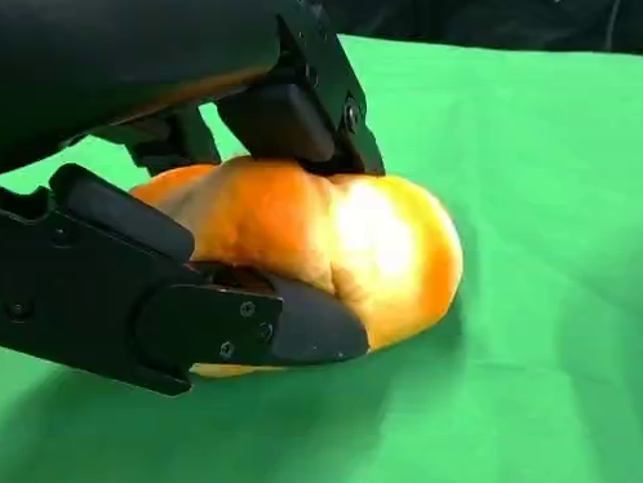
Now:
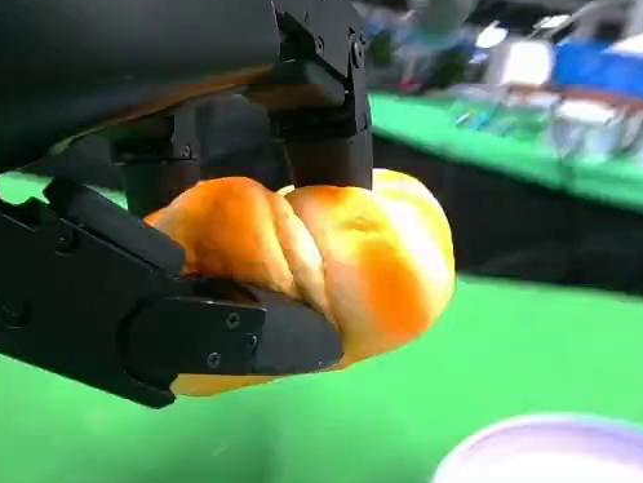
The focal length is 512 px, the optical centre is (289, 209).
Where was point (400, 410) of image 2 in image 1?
[611, 190]
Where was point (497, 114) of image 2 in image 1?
out of view
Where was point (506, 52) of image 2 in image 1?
out of view
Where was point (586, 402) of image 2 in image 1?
out of view
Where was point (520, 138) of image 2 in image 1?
out of view
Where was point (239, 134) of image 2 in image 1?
out of view
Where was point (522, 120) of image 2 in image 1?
out of view
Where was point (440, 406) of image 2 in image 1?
out of view
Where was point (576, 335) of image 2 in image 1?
out of view
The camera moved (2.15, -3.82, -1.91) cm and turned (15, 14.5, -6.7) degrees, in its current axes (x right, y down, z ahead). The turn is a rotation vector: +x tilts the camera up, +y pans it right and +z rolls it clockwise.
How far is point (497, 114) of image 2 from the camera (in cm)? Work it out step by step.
Match in image 1: out of view, so can't triangulate
Estimated depth ≈ 101.0 cm
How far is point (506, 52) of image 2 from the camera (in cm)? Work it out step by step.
Match in image 1: out of view, so can't triangulate
Estimated depth ≈ 180.6 cm
